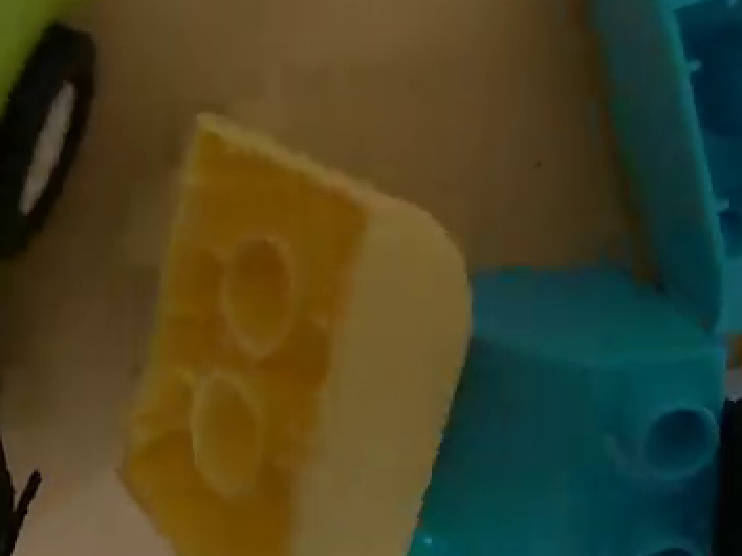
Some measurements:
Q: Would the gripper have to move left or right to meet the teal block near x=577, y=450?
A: Right, as far as I can tell.
